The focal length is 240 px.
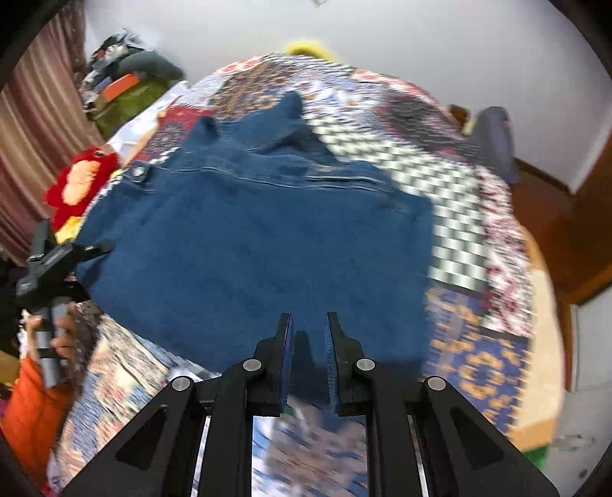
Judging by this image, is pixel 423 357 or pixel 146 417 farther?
pixel 423 357

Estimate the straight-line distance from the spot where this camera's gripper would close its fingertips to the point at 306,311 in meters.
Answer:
0.052

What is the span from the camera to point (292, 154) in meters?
0.237

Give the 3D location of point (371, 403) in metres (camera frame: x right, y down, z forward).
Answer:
(0.019, 0.044, 0.059)

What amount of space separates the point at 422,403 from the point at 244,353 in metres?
0.145

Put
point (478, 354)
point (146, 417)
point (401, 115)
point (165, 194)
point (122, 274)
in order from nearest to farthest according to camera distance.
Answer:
1. point (146, 417)
2. point (478, 354)
3. point (122, 274)
4. point (165, 194)
5. point (401, 115)

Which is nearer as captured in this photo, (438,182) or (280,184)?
(280,184)

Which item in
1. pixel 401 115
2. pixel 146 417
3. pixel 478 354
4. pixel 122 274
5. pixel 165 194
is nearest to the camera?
pixel 146 417

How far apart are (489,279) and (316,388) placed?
196mm

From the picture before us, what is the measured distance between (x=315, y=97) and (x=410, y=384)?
522 mm

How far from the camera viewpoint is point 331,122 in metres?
0.300

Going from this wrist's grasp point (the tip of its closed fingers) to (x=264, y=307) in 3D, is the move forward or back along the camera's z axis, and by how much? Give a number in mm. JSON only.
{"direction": "forward", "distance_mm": 57}

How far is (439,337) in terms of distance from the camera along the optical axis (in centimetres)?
17.2

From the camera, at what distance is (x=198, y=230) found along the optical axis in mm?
220

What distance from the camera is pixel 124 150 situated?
0.521 meters

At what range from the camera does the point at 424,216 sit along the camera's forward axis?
214 mm

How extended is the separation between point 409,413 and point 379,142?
0.326m

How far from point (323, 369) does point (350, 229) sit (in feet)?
0.397

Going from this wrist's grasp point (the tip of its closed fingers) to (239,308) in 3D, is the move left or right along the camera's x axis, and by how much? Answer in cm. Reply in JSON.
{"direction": "left", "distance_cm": 5.9}

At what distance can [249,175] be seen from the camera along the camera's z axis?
0.228 meters

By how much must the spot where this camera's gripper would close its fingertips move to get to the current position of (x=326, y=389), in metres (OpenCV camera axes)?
(0.012, 0.060, 0.024)

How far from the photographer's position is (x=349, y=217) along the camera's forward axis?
21.2 cm

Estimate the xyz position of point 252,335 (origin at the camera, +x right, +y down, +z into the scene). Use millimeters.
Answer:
(-45, 62, 176)

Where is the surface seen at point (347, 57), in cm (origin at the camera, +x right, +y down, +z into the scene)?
(21.2, -108.4, 91.7)

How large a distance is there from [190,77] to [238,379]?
1.852 m

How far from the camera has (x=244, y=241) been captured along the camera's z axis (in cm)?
21.0
